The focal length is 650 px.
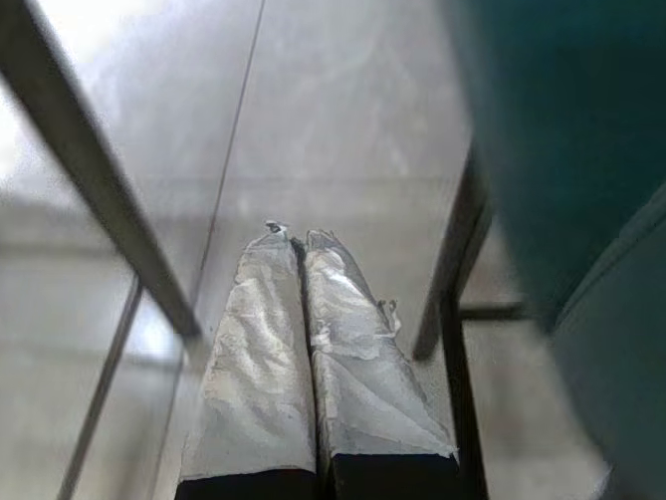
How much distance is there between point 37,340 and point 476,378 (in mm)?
631

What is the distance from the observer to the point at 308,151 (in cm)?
114.2

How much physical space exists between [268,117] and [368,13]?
350mm

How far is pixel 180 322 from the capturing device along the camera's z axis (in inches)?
33.95

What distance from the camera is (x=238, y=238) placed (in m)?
1.037

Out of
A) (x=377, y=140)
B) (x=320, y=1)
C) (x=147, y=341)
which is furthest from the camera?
(x=320, y=1)

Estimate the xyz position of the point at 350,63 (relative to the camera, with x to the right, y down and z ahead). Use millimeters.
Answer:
(29, -356, 1283)

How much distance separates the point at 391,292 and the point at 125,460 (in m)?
0.437

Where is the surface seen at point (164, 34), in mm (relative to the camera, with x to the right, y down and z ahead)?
(-368, -469, 1402)

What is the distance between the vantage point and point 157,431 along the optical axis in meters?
0.830

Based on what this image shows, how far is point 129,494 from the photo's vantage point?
778 mm

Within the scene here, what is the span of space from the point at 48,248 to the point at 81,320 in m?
0.170

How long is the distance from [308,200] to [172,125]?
334 mm

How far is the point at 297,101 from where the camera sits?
4.023ft

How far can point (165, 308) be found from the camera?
822mm

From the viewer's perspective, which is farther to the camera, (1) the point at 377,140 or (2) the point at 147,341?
(1) the point at 377,140

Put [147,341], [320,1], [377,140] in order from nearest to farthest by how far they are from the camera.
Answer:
1. [147,341]
2. [377,140]
3. [320,1]

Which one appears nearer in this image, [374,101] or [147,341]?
[147,341]

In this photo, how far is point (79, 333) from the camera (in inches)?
36.63

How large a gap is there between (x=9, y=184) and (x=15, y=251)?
0.175 metres

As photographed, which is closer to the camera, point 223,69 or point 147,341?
point 147,341

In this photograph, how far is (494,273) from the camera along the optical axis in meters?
0.970

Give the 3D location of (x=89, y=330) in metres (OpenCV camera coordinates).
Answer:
(-0.366, 0.120, 0.932)
